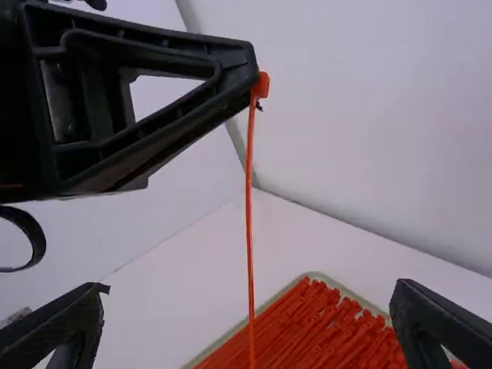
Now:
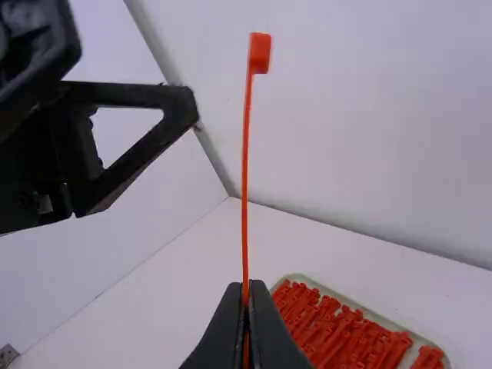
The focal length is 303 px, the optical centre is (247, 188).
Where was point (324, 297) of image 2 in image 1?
[345, 298]
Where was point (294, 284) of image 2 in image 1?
[313, 281]
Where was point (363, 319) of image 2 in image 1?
[385, 326]
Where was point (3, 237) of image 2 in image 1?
[30, 205]
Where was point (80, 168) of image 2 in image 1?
moved
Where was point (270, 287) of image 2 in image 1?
[288, 282]
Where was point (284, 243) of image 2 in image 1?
[305, 239]
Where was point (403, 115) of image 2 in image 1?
[451, 120]
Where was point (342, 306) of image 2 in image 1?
[363, 310]
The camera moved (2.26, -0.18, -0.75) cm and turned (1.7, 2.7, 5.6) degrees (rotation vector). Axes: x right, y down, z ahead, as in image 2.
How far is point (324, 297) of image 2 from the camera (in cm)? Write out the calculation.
Same point in image 1: (345, 298)
Lens distortion: small
Without the rotation = (345, 298) rotated by (-1.7, -2.7, -5.6) degrees = (341, 297)
Shift in x = 341 - 324 = 17 px
Pixels from centre = 341 - 247 = 94 px
Depth = (focal length * move right - pixels from centre * move ahead) / shift = (303 * 2.26 - 94 * (-0.75)) / 17 = (684.78 - (-70.5)) / 17 = 755.28 / 17 = 44.4 cm
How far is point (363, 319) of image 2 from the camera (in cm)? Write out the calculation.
Same point in image 1: (385, 326)
Lens distortion: small
Without the rotation = (385, 326) rotated by (-1.7, -2.7, -5.6) degrees = (383, 321)
Shift in x = 383 - 363 = 20 px
Pixels from centre = 383 - 247 = 136 px
Depth = (focal length * move right - pixels from centre * move ahead) / shift = (303 * 2.26 - 136 * (-0.75)) / 20 = (684.78 - (-102)) / 20 = 786.78 / 20 = 39.3 cm
